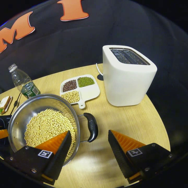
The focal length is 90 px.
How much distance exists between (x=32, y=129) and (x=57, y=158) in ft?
0.786

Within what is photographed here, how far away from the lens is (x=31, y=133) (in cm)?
20.5

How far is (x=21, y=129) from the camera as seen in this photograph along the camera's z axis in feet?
0.663

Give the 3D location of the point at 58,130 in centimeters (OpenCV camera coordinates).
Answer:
(-10.2, 11.9, 21.5)

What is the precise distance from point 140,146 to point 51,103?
274 mm

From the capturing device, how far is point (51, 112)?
26.0 cm

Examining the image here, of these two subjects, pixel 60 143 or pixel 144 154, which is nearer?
pixel 144 154

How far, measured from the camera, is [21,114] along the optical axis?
0.220 metres

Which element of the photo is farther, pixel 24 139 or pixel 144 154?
pixel 24 139

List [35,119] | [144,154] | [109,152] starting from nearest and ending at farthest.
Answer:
[144,154] < [109,152] < [35,119]

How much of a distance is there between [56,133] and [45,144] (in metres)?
0.144

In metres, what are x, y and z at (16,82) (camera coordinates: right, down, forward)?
(-0.247, -0.052, 0.190)

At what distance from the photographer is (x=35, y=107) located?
10.03 inches

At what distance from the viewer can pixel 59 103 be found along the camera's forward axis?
9.55 inches

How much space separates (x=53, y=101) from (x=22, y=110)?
138 millimetres

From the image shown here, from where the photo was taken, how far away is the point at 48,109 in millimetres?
269

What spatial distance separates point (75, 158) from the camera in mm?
166
